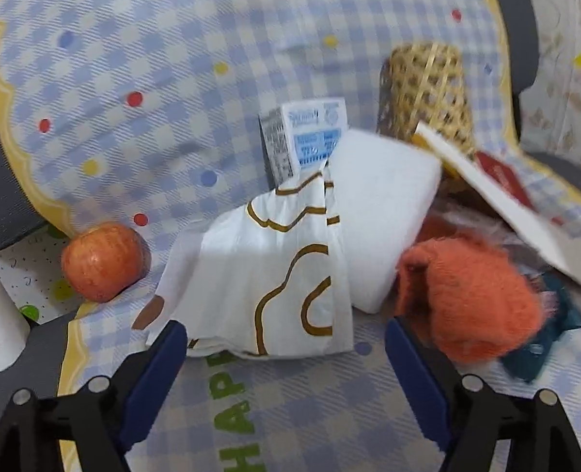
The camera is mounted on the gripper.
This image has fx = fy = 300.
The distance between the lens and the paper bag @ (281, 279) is 17.4 centimetres.
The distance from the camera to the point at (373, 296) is 16.4 centimetres.
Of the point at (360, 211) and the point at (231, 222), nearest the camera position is the point at (360, 211).
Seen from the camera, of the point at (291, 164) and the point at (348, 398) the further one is the point at (291, 164).
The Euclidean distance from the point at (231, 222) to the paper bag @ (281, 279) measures 7.6 centimetres.
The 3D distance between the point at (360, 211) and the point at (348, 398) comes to 10.5 centimetres.
